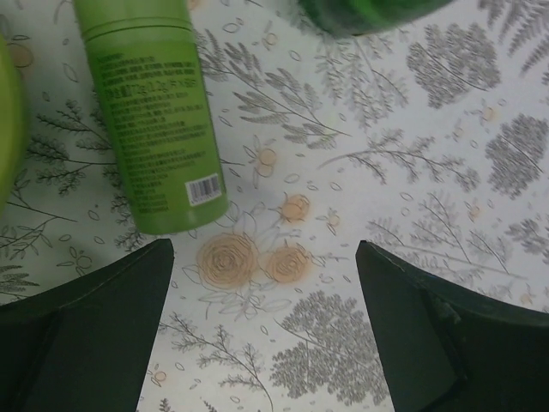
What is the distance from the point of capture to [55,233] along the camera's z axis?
7.44 inches

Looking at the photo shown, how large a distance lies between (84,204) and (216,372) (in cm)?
14.4

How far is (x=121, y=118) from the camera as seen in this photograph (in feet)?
0.463

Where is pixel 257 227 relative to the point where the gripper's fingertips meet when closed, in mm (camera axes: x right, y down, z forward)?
(-5, -6, 68)

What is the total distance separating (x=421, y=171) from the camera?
0.772 ft

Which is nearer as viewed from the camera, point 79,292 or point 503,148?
point 79,292

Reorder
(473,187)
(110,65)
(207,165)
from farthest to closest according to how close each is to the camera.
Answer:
(473,187) → (207,165) → (110,65)

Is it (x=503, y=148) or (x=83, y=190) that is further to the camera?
(x=503, y=148)

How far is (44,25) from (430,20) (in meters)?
0.220

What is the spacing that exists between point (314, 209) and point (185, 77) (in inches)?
4.63

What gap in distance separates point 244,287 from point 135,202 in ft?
0.328

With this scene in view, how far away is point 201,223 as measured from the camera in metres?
0.159

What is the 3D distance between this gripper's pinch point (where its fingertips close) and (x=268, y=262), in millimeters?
77

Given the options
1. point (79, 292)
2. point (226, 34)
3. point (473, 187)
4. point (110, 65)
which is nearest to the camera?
point (79, 292)

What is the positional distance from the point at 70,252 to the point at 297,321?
15.4 centimetres

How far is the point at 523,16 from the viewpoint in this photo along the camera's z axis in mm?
225

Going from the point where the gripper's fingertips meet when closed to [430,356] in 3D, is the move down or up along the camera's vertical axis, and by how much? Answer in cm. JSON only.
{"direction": "down", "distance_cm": 1.8}

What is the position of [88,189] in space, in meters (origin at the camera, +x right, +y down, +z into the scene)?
(-0.101, -0.011, 0.188)

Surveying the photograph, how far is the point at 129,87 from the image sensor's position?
13.7 centimetres

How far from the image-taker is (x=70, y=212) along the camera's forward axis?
18.8 cm

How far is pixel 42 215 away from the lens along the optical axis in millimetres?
185

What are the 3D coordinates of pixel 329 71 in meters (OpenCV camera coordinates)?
(0.038, -0.083, 0.204)

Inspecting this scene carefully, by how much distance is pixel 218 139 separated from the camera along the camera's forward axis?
19.8 centimetres

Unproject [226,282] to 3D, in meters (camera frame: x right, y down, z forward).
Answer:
(-0.027, 0.048, 0.221)

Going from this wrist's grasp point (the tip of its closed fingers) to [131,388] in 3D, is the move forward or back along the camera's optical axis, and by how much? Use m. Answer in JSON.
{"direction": "back", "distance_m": 0.041}

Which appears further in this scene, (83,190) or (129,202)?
(83,190)

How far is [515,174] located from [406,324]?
0.746 feet
